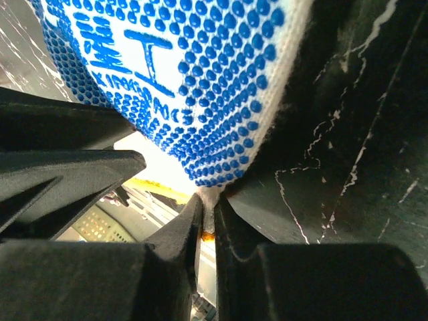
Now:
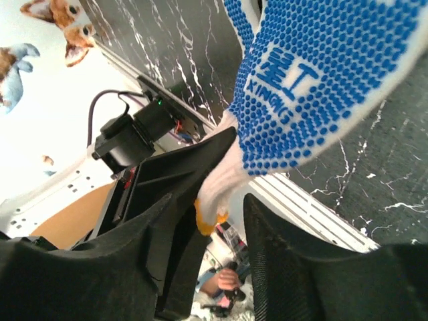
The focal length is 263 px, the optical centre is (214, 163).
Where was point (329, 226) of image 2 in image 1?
hidden
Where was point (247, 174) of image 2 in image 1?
moved
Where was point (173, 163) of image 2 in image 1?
moved
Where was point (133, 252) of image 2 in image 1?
on the gripper
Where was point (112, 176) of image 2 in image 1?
out of view
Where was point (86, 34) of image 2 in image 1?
out of view
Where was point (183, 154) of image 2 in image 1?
moved
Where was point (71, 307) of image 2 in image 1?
on the gripper
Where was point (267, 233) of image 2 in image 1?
on the gripper
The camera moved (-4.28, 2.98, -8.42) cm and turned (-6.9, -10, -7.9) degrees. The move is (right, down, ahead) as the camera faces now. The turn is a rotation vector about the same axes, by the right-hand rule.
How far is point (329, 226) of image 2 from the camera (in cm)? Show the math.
Match in image 1: hidden, so can't triangulate
Depth by eye ≈ 30.7 cm
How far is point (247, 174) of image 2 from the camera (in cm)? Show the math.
Match in image 1: it moved, so can't triangulate
Depth by eye ≈ 13.3 cm
